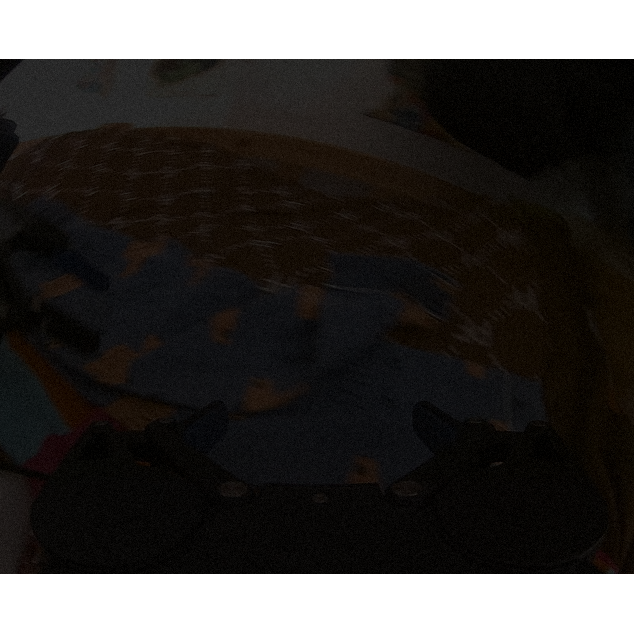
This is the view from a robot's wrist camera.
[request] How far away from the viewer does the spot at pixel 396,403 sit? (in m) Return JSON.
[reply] {"value_m": 0.205}
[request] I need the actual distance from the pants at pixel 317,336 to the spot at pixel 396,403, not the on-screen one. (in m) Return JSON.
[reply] {"value_m": 0.076}
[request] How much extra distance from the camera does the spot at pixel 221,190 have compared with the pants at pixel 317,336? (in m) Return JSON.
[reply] {"value_m": 0.239}
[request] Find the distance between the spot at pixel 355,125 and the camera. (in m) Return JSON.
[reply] {"value_m": 0.490}
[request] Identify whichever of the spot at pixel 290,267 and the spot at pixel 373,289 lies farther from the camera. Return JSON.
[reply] {"value": "spot at pixel 290,267"}
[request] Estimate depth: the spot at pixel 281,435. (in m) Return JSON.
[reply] {"value_m": 0.172}
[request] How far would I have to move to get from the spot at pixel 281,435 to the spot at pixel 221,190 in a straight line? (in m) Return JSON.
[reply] {"value_m": 0.451}
